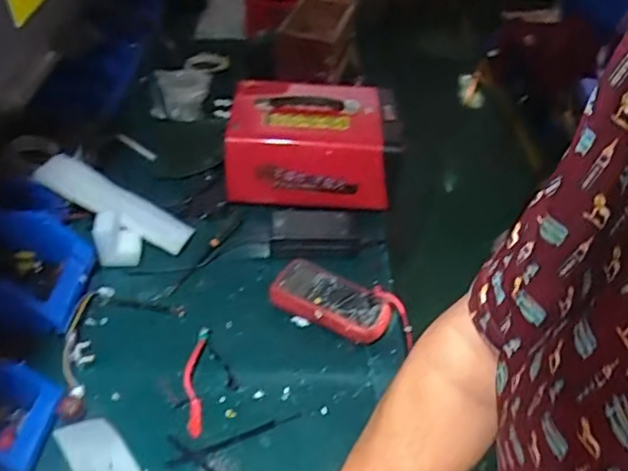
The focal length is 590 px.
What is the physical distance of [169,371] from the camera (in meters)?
0.82

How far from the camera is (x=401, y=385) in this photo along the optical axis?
0.43 metres

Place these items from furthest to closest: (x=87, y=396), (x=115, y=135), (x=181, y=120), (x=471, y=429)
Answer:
1. (x=181, y=120)
2. (x=115, y=135)
3. (x=87, y=396)
4. (x=471, y=429)

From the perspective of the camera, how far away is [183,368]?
2.719 feet

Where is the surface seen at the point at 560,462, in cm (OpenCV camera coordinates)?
(10.5, 9.7, 25.2)

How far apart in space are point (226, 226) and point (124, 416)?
386mm

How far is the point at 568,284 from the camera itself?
300 millimetres

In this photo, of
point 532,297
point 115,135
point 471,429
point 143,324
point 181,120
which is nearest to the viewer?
point 532,297

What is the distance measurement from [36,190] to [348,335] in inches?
21.07

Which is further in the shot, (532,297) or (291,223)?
(291,223)

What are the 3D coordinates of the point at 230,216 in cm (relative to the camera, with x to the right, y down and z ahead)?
(-15.0, -3.4, 106.3)

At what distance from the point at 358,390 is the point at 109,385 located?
13.24 inches

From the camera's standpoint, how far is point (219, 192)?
108.2 centimetres

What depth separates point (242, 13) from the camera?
5.304ft

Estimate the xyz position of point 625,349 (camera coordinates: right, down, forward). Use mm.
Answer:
(119, 44, 226)

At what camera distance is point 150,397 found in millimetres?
793

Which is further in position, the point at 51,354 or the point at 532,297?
the point at 51,354

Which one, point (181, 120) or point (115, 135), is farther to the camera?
point (181, 120)

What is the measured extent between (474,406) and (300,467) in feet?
1.24

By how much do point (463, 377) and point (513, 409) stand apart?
10.8 centimetres

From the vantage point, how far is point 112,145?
1135mm

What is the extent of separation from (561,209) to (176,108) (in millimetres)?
1168

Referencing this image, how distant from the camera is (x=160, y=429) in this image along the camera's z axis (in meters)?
0.75
